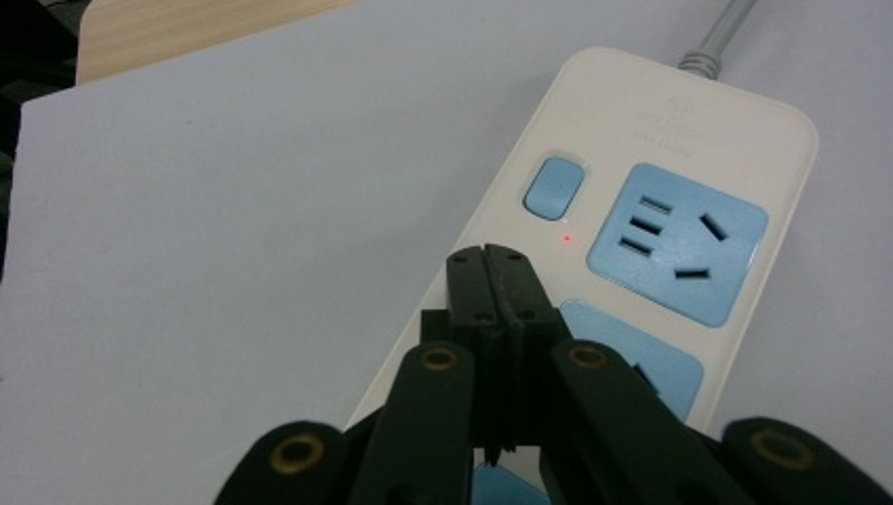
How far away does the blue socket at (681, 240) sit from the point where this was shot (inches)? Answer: Looks like 4.4 inches.
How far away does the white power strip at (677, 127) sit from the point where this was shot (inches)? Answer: Looks like 4.8 inches.
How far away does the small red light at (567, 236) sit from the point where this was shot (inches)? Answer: Looks like 4.5 inches.
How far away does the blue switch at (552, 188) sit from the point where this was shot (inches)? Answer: Looks like 4.7 inches.
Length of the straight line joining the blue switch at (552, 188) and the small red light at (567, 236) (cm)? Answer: My estimate is 1.4 centimeters.
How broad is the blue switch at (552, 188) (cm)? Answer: 1.1 centimeters, roughly.
